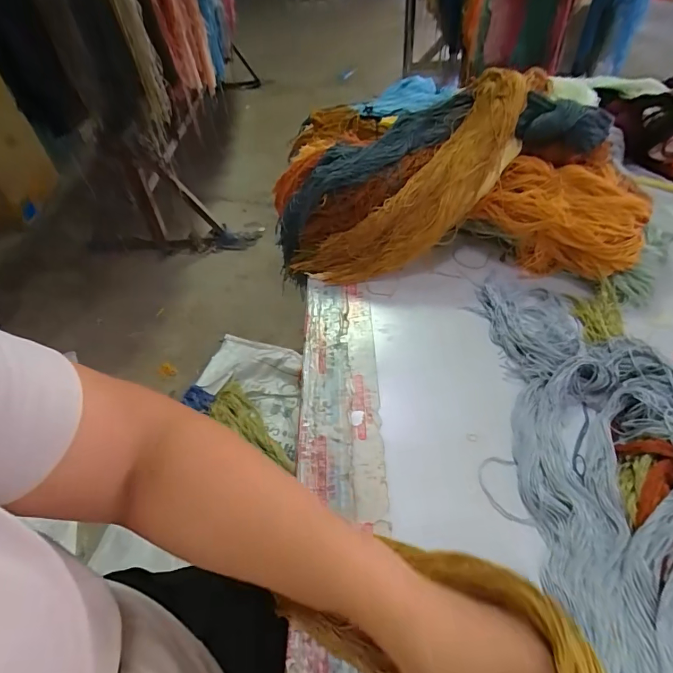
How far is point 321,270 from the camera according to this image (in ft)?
1.90

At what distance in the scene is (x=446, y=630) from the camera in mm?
248

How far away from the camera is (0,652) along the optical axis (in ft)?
0.56

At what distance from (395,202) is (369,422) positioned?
27.7 cm

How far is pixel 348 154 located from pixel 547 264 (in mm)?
300

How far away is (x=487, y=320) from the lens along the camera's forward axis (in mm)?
510

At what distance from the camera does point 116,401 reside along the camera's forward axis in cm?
27.7

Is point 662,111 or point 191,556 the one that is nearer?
point 191,556

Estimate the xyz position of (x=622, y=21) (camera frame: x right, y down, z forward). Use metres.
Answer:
(0.826, -0.910, 1.231)

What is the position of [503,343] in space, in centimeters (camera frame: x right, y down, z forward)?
(18.8, 0.8, 48.0)

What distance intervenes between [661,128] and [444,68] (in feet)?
7.02

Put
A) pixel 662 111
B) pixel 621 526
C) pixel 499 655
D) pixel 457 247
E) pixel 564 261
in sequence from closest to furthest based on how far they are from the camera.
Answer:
pixel 499 655
pixel 621 526
pixel 564 261
pixel 457 247
pixel 662 111

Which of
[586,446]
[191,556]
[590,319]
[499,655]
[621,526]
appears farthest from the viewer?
[590,319]

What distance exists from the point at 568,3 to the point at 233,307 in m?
1.36

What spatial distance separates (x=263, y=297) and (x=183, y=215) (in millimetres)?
558

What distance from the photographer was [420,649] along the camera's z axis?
0.25 m

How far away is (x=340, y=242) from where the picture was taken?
56.3 centimetres

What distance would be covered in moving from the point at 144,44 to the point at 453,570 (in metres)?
1.45

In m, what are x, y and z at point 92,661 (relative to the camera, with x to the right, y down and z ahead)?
(-0.130, 0.173, 0.227)

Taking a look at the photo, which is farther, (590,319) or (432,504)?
(590,319)

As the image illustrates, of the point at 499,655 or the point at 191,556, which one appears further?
the point at 191,556

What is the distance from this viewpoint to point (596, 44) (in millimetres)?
1354

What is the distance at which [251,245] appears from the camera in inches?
64.82
